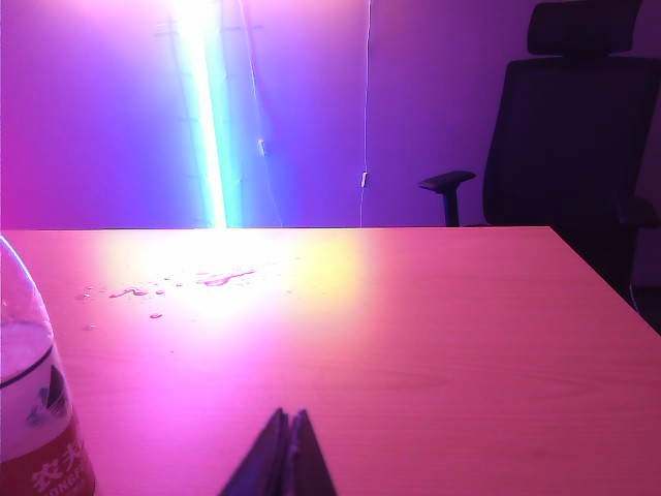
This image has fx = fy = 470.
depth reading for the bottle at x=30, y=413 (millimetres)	212
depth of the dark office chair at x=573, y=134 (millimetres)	1407
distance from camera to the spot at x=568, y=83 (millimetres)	1411
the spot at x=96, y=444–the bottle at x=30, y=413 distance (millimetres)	144
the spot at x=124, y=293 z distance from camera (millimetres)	556
